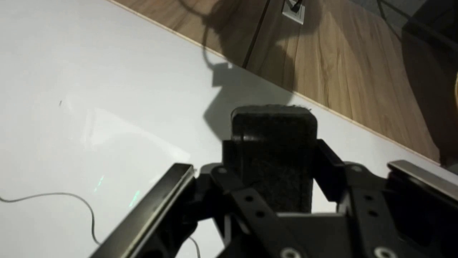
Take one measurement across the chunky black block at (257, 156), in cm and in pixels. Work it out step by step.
Actual span ≈ 5.4 cm
Edges: (222, 154), (312, 160)
Apparent span = sqrt((312 - 222)^2 + (160 - 154)^2) = 90 px
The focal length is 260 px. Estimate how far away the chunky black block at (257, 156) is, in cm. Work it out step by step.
Depth = focal length * actual span / apparent span = 260 * 5.4 / 90 = 15.6 cm
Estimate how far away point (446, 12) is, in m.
1.120
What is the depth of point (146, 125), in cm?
44.2
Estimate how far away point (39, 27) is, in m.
0.468
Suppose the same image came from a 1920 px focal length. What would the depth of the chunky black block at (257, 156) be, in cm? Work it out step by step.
Depth = focal length * actual span / apparent span = 1920 * 5.4 / 90 = 115.2 cm
